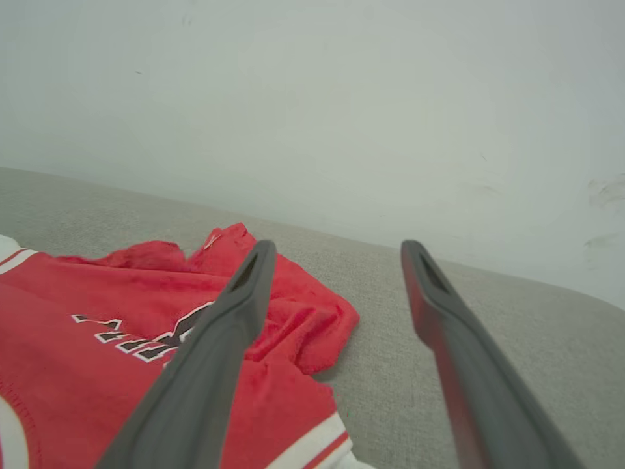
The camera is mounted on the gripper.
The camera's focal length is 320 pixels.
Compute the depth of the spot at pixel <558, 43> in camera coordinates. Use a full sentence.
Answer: Seen from the camera, the spot at pixel <558, 43> lies at a depth of 40.8 centimeters.
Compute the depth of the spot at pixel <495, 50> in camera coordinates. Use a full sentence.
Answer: Seen from the camera, the spot at pixel <495, 50> lies at a depth of 43.4 centimeters.
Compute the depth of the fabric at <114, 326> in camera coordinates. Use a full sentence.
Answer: Seen from the camera, the fabric at <114, 326> lies at a depth of 24.9 centimeters.
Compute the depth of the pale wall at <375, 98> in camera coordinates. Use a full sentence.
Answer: Seen from the camera, the pale wall at <375, 98> lies at a depth of 50.5 centimeters.
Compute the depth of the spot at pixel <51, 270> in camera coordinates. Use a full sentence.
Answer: Seen from the camera, the spot at pixel <51, 270> lies at a depth of 28.5 centimeters.
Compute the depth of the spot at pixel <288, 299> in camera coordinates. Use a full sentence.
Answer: Seen from the camera, the spot at pixel <288, 299> lies at a depth of 28.5 centimeters.
